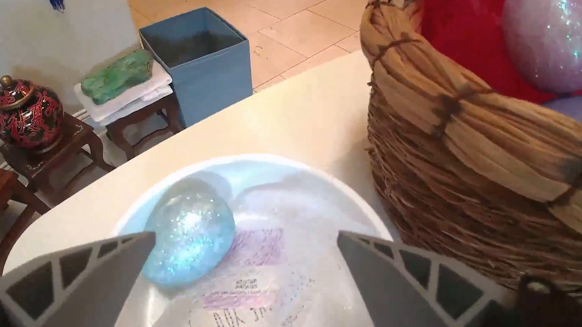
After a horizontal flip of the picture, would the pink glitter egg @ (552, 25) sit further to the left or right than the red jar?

left

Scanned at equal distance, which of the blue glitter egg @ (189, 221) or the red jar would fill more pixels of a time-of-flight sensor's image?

the red jar

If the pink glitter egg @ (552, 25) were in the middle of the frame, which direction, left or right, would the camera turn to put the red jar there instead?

left

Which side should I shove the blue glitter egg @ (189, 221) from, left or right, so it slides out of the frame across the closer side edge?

right

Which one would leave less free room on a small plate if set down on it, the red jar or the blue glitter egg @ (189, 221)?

the red jar

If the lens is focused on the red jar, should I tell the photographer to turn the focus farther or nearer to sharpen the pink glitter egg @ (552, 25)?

nearer

